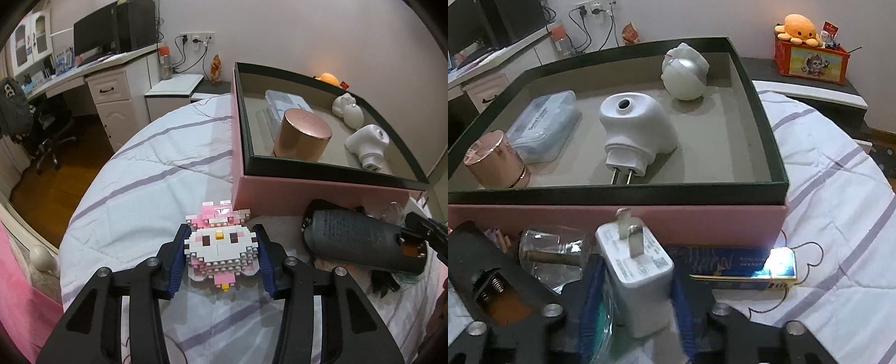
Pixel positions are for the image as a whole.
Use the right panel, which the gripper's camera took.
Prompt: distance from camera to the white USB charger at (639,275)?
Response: ~9.6 centimetres

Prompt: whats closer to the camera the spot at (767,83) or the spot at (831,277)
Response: the spot at (831,277)

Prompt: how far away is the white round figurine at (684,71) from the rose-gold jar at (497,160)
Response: ~18.9 centimetres

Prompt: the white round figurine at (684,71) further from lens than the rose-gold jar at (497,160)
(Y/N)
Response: Y

